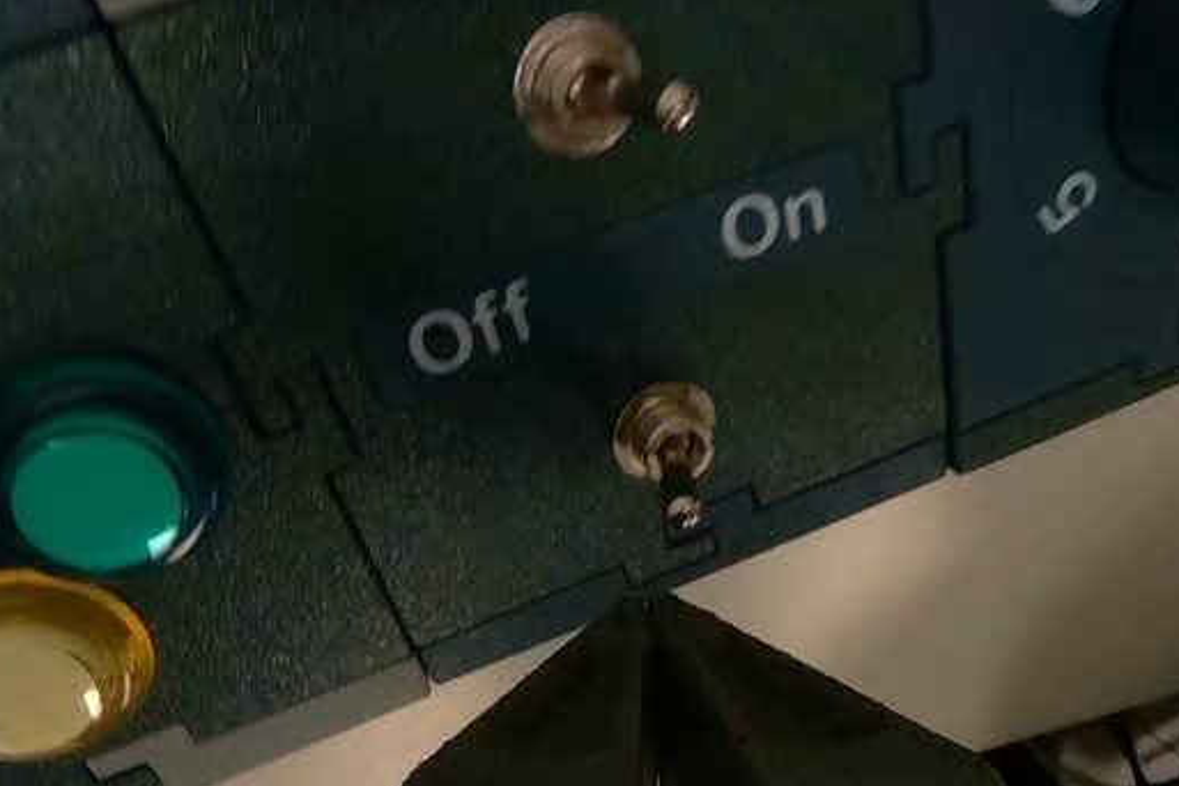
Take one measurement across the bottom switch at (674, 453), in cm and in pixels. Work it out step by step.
Actual size: about 1.6 cm
Edges: (612, 438), (713, 463)
Size in the image = sqrt((713 - 612)^2 + (463 - 438)^2) = 104 px
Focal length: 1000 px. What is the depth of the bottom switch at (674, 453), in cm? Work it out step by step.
Depth = focal length * actual size / size in the image = 1000 * 1.6 / 104 = 15.4 cm
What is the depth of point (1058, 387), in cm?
17.5
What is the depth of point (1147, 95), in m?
0.142
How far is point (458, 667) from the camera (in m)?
0.168
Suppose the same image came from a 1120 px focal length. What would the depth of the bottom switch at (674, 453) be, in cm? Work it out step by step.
Depth = focal length * actual size / size in the image = 1120 * 1.6 / 104 = 17.2 cm
